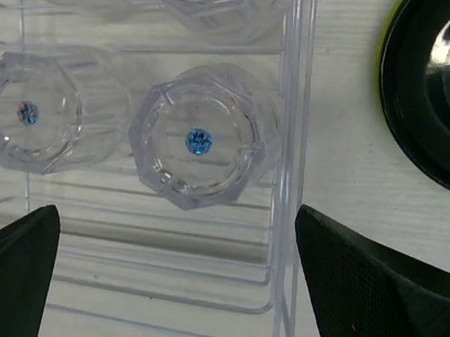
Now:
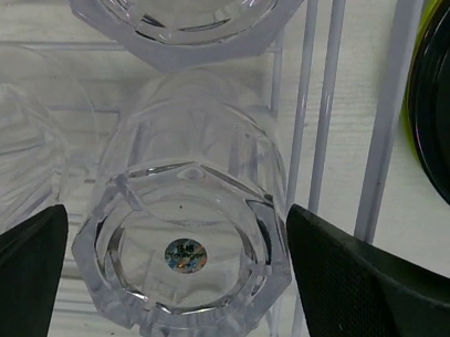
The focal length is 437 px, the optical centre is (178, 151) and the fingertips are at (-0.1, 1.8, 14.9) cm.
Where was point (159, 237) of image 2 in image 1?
[183, 127]
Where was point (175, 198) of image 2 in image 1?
[194, 101]
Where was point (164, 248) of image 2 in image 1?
[185, 134]
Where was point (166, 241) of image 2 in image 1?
[187, 129]
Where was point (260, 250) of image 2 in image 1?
[248, 135]
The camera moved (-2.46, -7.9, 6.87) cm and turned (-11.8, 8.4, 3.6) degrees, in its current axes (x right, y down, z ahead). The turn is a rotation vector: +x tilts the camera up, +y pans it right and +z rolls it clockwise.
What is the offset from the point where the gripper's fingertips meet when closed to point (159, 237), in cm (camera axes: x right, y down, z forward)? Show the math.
Match in image 1: (183, 127)
Lens distortion: small
With the camera's turn undone = (183, 127) rotated by (11.8, -8.4, -3.6) degrees = (113, 35)
Parallax in y = 35 - 237 = -202 px
Pixels from centre = 35 - 151 = -116 px
Depth = (focal length · move down - pixels from centre · move ahead) / parallax = (437 · (-7.9) - (-116) · 6.87) / (-202) = (-3452.3 - (-796.92)) / (-202) = -2655.38 / (-202) = 13.1 cm
Right of the camera = (x - centre x) · depth / focal length = (159 - 178) · 13.1 / 437 = -0.6 cm
Down from the camera = (y - centre y) · depth / focal length = (237 - 151) · 13.1 / 437 = 2.6 cm
From the fingertips = (right, down, depth) - fingertips = (-0.6, 2.6, 13.1) - (-0.1, 1.8, 14.9) = (-0.5, 0.8, -1.8) cm
Would closing now pinch that exact spot? yes
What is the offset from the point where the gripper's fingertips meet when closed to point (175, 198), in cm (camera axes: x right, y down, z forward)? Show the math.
Match in image 1: (194, 101)
Lens distortion: small
With the camera's turn undone = (194, 101) rotated by (11.8, -8.4, -3.6) degrees = (122, 7)
Parallax in y = 7 - 198 = -191 px
Pixels from centre = 7 - 151 = -144 px
Depth = (focal length · move down - pixels from centre · move ahead) / parallax = (437 · (-7.9) - (-144) · 6.87) / (-191) = (-3452.3 - (-989.28)) / (-191) = -2463.02 / (-191) = 12.9 cm
Right of the camera = (x - centre x) · depth / focal length = (175 - 178) · 12.9 / 437 = -0.1 cm
Down from the camera = (y - centre y) · depth / focal length = (198 - 151) · 12.9 / 437 = 1.4 cm
From the fingertips = (right, down, depth) - fingertips = (-0.1, 1.4, 12.9) - (-0.1, 1.8, 14.9) = (0.0, -0.4, -2.0) cm
Would closing now pinch that exact spot? no
